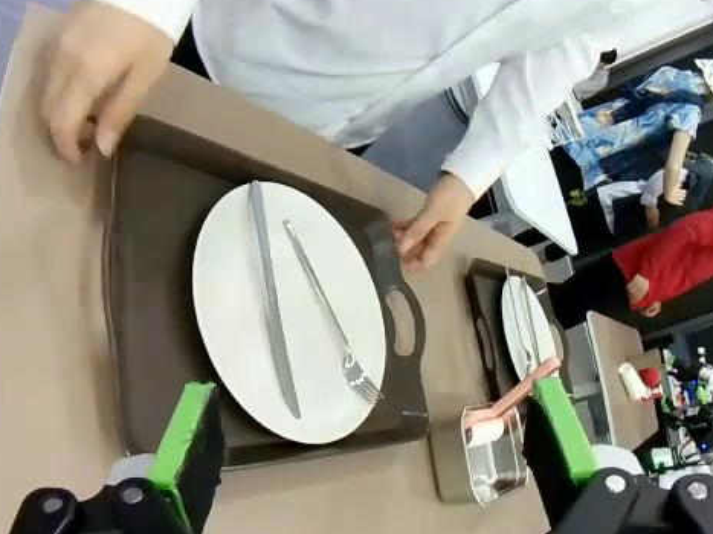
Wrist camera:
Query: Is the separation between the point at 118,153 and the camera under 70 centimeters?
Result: yes
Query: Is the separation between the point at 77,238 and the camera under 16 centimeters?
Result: no
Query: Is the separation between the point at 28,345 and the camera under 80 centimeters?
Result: yes
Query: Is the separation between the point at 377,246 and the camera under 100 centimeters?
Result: yes
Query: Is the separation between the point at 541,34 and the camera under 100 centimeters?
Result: yes
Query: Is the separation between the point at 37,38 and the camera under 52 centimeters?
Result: yes
